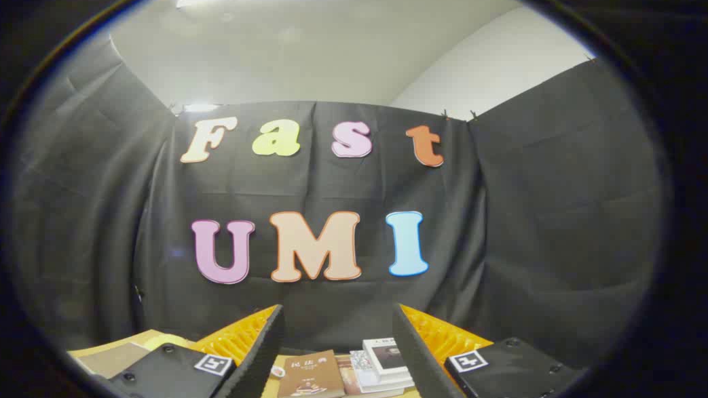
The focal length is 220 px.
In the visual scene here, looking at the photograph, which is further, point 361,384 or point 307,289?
point 307,289

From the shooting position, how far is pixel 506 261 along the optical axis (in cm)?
75.6

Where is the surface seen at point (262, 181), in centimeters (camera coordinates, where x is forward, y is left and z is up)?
(94.5, 41.1, 9.9)

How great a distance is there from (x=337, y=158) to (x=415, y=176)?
0.377 meters

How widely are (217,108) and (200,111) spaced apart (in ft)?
0.423

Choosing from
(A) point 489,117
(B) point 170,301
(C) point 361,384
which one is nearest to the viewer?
(C) point 361,384

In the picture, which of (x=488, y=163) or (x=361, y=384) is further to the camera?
(x=488, y=163)

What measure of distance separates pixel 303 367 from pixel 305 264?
47.8 centimetres

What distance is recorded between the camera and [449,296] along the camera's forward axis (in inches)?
32.71

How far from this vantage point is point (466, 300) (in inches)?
31.91

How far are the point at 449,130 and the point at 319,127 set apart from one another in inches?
27.77

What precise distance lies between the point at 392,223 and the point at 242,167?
2.446ft

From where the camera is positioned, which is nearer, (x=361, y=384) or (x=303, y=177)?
(x=361, y=384)

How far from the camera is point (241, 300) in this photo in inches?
30.45

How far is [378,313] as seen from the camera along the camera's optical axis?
792 millimetres

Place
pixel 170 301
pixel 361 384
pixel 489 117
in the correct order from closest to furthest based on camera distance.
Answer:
1. pixel 361 384
2. pixel 170 301
3. pixel 489 117

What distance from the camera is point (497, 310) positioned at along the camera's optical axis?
697mm

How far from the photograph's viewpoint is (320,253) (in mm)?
868

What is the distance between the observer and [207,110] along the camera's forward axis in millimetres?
1051

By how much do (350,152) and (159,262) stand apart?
110.2 cm

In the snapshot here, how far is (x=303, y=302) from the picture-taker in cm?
80.6

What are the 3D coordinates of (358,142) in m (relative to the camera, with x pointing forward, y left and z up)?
(1.032, -0.021, 0.309)

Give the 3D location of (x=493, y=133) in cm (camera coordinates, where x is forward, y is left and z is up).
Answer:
(93.2, -71.1, 40.5)
